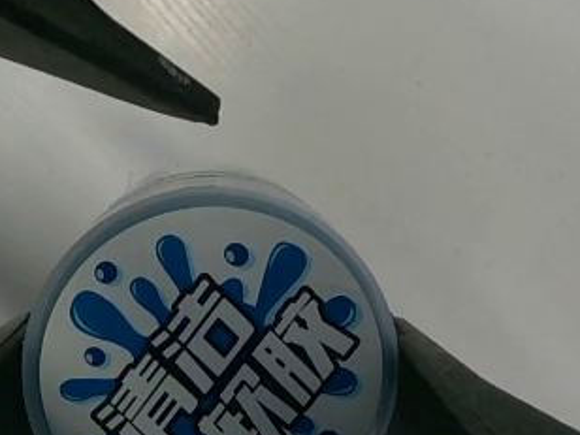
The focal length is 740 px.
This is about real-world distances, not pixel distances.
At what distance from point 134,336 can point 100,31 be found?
0.059 meters

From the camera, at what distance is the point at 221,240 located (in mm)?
122

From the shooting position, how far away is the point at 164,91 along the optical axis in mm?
155

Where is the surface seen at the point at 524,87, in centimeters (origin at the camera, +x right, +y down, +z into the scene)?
(11.6, -6.5, 37.8)

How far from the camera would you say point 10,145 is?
1.159 ft

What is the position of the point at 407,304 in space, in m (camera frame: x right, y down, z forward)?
(0.060, 0.045, 0.387)

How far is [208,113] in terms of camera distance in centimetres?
16.6

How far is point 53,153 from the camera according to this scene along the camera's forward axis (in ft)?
1.169

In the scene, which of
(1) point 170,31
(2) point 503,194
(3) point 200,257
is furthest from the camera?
(2) point 503,194

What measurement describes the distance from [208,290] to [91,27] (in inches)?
2.18

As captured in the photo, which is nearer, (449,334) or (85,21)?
(85,21)

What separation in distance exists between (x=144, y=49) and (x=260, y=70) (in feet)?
0.715

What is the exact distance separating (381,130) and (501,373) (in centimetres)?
14.5

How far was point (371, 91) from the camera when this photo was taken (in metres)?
0.369

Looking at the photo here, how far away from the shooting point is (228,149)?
365 millimetres

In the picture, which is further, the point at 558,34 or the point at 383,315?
the point at 558,34

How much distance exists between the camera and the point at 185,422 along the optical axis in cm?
12.3

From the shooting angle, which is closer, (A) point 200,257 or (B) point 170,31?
(A) point 200,257

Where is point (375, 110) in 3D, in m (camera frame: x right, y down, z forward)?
(0.042, -0.053, 0.371)

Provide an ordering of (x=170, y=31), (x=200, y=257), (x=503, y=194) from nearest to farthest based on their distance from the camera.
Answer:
(x=200, y=257) → (x=170, y=31) → (x=503, y=194)

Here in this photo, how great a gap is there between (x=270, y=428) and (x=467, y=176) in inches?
10.94

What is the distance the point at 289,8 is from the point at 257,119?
55 millimetres

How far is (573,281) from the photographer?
0.395m
